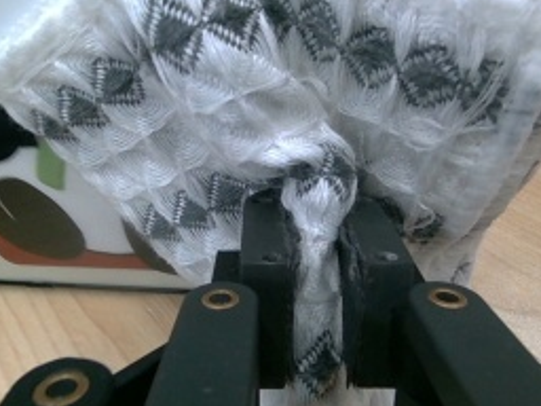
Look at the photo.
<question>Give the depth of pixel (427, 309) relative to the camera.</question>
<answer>roughly 67 mm</answer>
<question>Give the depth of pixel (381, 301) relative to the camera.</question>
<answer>roughly 75 mm</answer>
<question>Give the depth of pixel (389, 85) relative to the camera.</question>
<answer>roughly 79 mm</answer>
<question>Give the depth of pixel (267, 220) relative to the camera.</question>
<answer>roughly 86 mm</answer>
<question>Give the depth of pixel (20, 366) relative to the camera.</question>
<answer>roughly 179 mm</answer>
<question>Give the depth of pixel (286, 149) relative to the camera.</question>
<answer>roughly 84 mm</answer>
